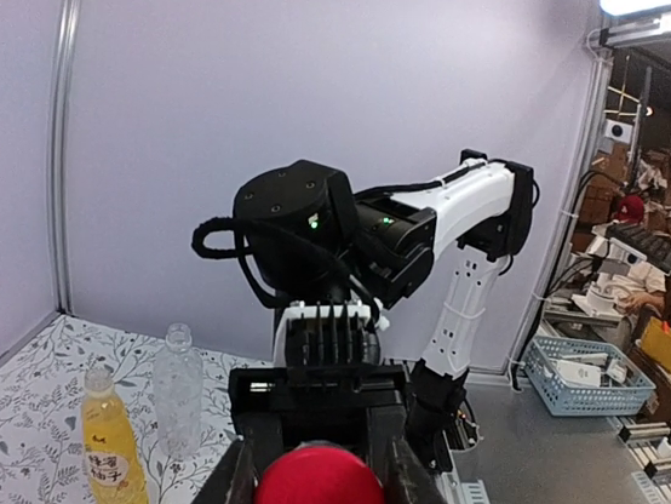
how to center the jaws on the orange-filled bottle? left or right, up or down, how much
Give it in mm. Leave out the unit. Count left and up as positive.

210, -274

How far ahead, along the approach direction, is the orange-filled bottle from the gripper fingers? Give it in mm. Leave out the unit.

157

Distance of the small round red plastic cap from the gripper fingertips? Give it in mm. Leave out the unit.

14

